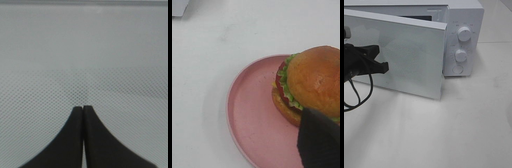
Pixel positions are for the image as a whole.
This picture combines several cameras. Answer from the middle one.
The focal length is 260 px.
Right now, the burger seen at column 321, row 84 is 21.2 cm from the gripper tips.
Horizontally, the pink plate seen at column 257, row 133 is offset from the gripper to the right.
To be level with the pink plate seen at column 257, row 133, the gripper must still advance 20.9 cm.
